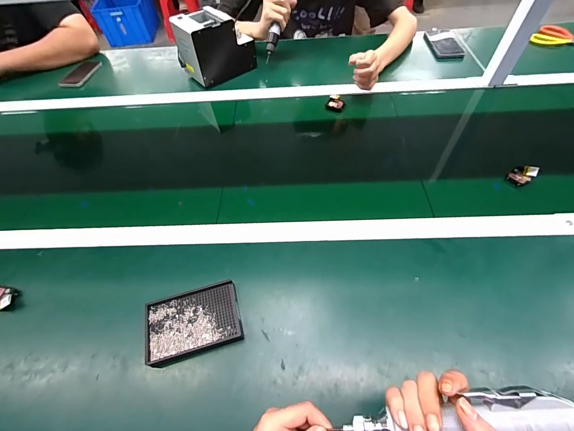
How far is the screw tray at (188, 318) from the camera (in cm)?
43.2
